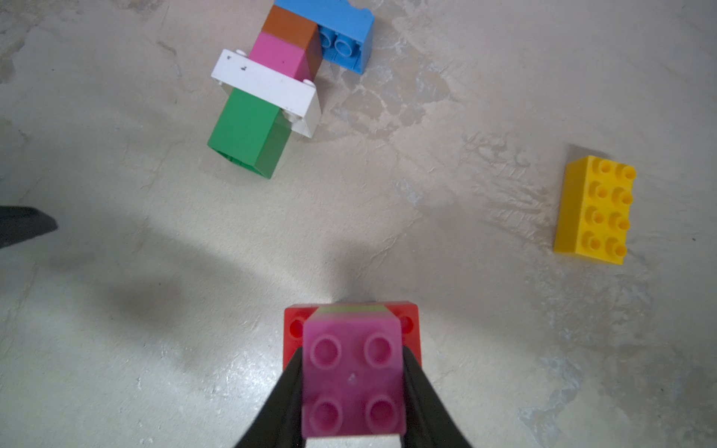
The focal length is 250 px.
What planar nudge makes the fingers point straight at the yellow oblong brick? Reply in plain English.
Answer: Adjust 157 mm right and 20 mm up.
how far till the fingertips are even with the yellow oblong brick
Reply in plain English.
Answer: Roughly 91 mm ahead of the tips.
